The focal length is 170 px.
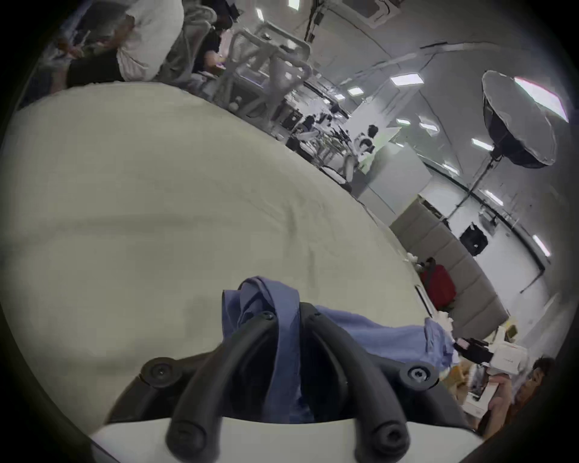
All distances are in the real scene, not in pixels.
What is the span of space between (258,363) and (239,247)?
0.14 meters

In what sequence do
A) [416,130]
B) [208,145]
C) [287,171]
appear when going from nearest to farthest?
1. [208,145]
2. [287,171]
3. [416,130]

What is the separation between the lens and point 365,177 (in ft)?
10.69

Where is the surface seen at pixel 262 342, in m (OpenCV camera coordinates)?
(-0.013, 0.052, 0.069)

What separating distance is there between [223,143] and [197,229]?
338mm

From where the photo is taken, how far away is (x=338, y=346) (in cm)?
6.2

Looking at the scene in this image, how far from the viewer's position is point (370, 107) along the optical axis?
13.909 ft

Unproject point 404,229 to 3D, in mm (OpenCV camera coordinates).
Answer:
(885, -17, 1137)

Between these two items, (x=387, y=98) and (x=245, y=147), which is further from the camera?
(x=387, y=98)

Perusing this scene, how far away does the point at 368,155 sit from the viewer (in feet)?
9.84

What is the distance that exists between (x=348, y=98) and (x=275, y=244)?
7.29 metres

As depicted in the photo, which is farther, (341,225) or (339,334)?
(341,225)

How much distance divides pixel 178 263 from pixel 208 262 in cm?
3.1

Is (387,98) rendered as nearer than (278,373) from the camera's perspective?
No

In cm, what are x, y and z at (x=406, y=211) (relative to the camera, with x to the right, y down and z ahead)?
(94.3, -16.9, 118.0)

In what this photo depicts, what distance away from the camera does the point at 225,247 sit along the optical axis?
7.14 inches

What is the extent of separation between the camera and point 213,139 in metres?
0.38

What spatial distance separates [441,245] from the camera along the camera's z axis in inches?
32.35

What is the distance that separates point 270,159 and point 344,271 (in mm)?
420

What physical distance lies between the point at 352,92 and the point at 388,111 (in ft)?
5.57

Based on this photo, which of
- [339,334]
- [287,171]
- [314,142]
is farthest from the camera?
[314,142]

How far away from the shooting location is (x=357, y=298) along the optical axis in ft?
0.90

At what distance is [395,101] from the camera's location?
3.86 m
